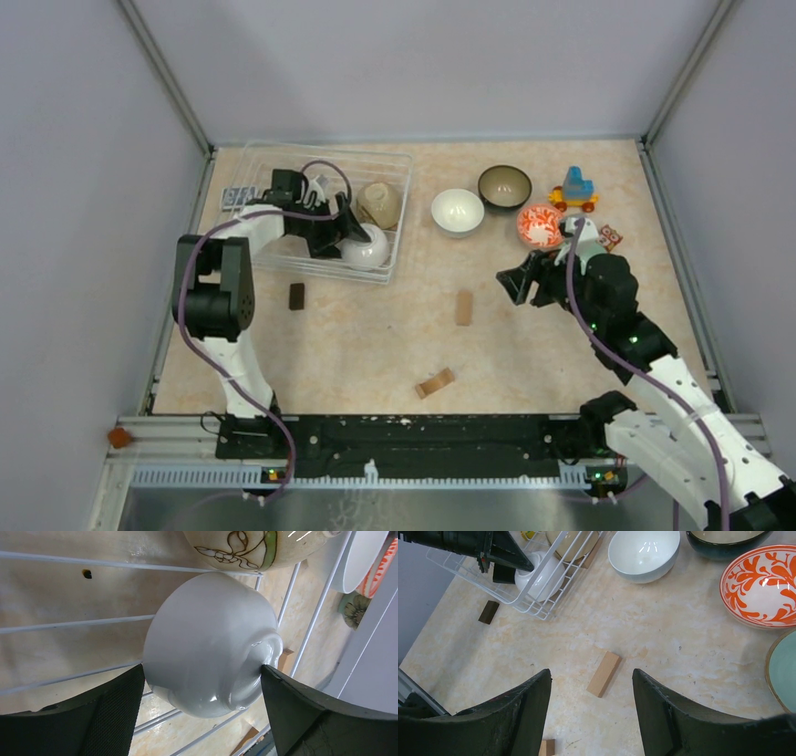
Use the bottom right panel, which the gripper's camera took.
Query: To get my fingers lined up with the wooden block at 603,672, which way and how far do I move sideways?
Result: The TCP must translate sideways to align with the wooden block at 603,672, by 1.4 cm right.
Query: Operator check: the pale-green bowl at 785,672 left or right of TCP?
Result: To bring the tool in line with the pale-green bowl at 785,672, nudge it right.
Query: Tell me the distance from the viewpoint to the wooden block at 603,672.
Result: Looking through the camera, the wooden block at 603,672 is about 33.4 cm away.
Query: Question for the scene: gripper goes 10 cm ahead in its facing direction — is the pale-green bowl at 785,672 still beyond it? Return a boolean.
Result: False
